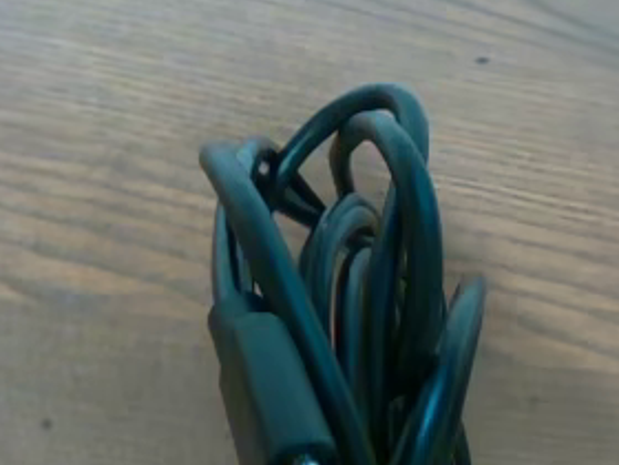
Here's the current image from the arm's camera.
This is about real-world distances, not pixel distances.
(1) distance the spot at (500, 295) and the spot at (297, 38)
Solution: 17.7 cm
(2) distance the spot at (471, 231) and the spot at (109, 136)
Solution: 17.6 cm
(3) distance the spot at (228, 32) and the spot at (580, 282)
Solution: 22.2 cm
